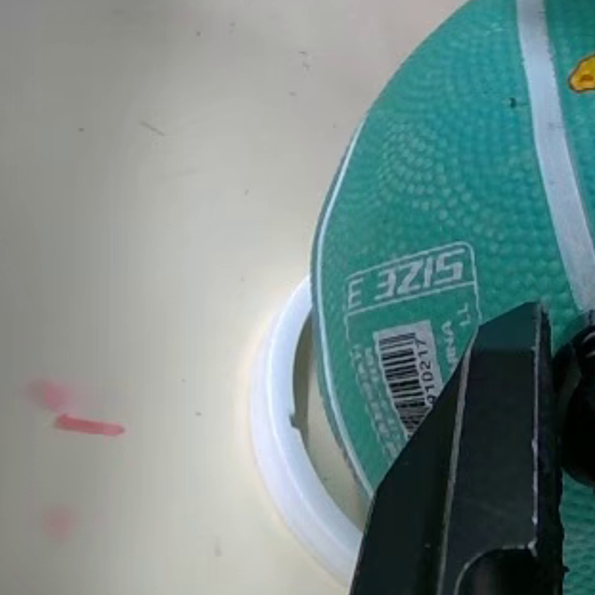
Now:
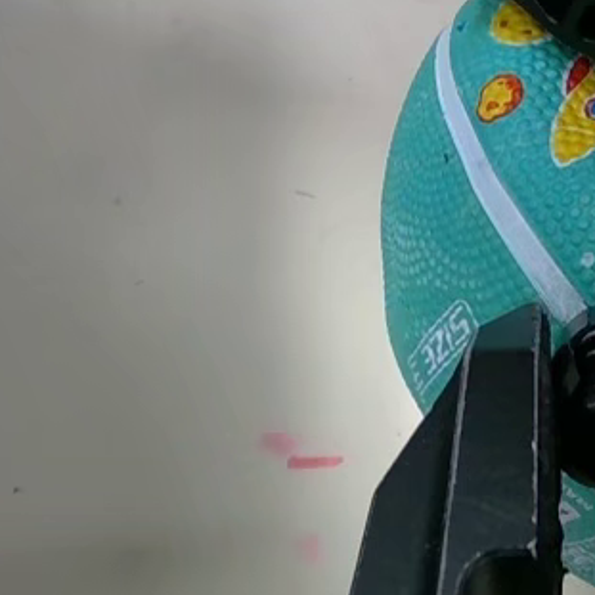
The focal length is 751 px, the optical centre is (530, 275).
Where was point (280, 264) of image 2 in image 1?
[102, 196]
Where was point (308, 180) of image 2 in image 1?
[159, 115]
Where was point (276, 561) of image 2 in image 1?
[13, 535]
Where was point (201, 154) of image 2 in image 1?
[37, 47]
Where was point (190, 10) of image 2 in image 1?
out of view
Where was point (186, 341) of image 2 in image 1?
out of view
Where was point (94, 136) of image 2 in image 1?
out of view
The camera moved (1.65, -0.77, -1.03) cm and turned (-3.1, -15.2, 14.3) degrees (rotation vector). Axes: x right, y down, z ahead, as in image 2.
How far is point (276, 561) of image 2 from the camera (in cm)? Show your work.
Match in image 1: (13, 535)
Lens distortion: too large to triangulate
Depth by eye: about 19.6 cm
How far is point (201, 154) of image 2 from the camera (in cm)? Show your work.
Match in image 1: (37, 47)
Lens distortion: too large to triangulate
Depth by eye: about 26.9 cm
